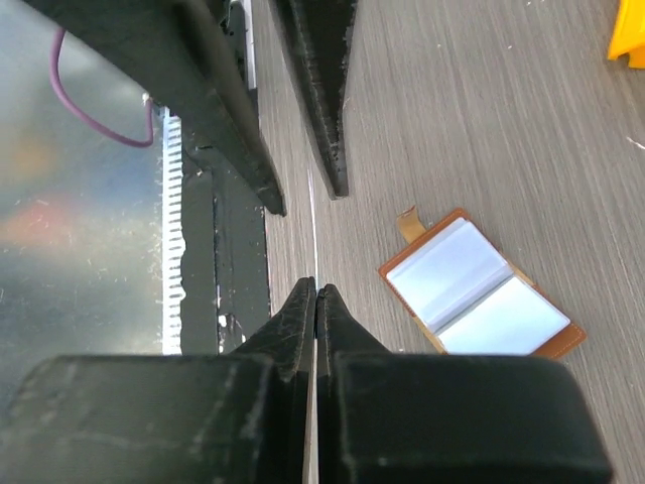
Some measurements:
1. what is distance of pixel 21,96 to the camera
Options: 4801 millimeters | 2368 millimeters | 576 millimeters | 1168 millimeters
576 millimeters
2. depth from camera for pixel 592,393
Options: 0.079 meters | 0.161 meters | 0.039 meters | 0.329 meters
0.329 meters
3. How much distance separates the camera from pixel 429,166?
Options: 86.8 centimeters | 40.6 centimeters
40.6 centimeters
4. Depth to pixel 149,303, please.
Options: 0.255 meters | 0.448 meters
0.448 meters
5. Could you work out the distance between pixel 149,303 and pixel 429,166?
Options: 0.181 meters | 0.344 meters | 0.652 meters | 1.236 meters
0.344 meters
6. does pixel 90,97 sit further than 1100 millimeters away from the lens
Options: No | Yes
No
